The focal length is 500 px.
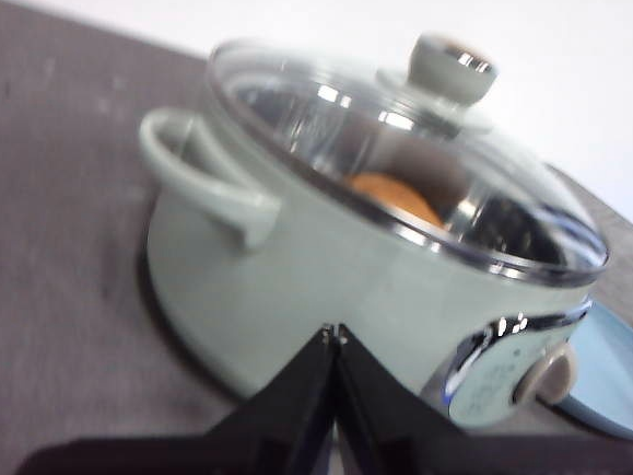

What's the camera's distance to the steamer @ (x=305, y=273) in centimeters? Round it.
21 centimeters
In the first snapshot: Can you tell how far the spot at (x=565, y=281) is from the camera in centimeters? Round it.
22 centimeters
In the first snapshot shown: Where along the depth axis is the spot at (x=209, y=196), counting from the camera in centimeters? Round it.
19 centimeters
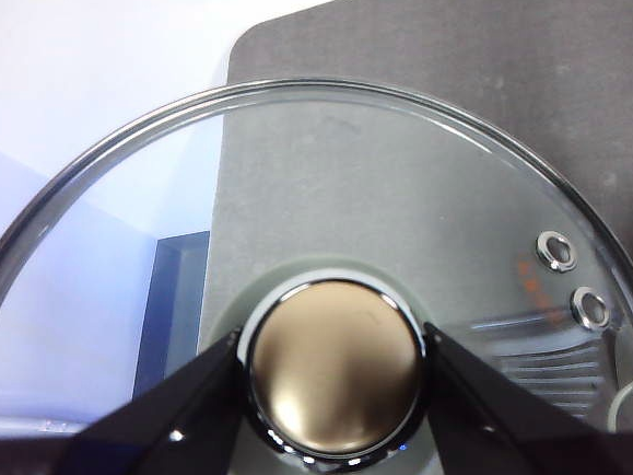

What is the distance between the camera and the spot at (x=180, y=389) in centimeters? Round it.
10 centimeters
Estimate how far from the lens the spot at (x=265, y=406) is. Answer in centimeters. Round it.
11 centimeters
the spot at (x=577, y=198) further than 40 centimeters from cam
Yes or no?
no
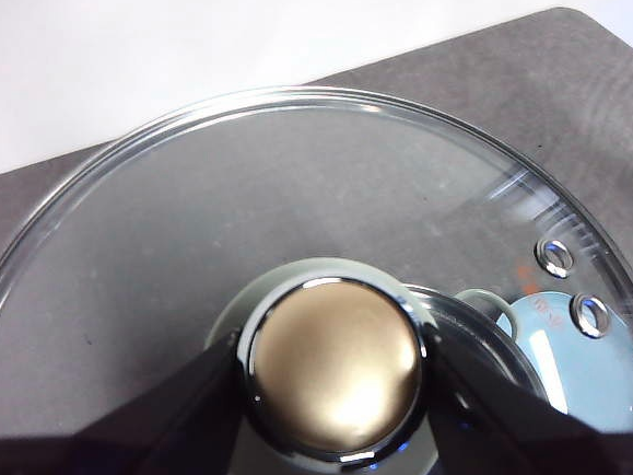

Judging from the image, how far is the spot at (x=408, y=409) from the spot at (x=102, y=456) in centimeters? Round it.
6 centimeters
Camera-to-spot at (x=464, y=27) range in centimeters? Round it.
93 centimeters
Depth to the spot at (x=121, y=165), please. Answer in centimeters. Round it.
21 centimeters
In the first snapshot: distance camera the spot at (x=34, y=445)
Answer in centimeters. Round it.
21 centimeters
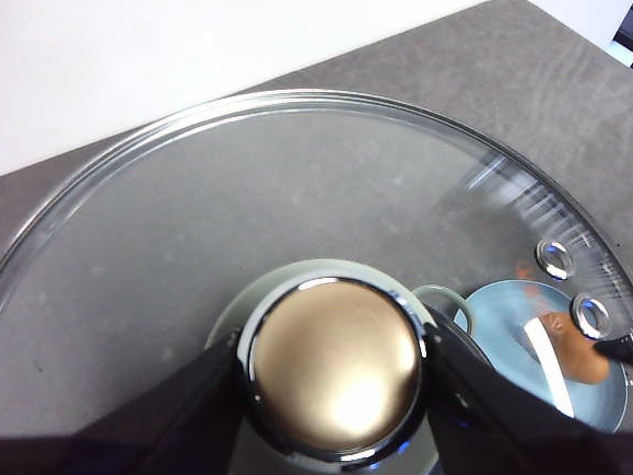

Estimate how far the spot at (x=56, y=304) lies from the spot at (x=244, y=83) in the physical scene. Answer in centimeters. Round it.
46 centimeters
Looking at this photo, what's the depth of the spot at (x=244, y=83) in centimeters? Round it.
81 centimeters
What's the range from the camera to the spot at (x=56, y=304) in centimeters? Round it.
52 centimeters
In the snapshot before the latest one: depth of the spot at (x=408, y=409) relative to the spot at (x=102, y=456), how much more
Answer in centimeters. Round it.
4 centimeters
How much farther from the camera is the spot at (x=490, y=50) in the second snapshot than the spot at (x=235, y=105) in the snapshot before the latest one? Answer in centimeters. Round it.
38 centimeters
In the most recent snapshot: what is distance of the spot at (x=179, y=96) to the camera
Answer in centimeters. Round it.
76 centimeters
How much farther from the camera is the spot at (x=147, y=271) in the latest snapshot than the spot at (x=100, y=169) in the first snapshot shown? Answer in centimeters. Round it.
14 centimeters
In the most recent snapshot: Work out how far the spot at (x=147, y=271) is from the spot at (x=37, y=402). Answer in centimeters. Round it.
16 centimeters
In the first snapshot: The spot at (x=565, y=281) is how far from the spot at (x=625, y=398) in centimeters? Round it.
27 centimeters
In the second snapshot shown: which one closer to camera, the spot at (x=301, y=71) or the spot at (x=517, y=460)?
the spot at (x=517, y=460)
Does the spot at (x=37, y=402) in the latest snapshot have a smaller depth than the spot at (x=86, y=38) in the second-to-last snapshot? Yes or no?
yes
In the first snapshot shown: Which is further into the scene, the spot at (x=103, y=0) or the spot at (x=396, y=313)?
the spot at (x=103, y=0)
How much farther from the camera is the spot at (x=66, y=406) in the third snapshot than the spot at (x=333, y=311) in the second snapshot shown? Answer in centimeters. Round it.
37 centimeters
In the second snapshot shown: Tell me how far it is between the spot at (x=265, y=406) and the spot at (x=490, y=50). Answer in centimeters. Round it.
59 centimeters
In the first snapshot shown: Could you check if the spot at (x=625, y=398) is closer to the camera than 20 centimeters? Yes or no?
no
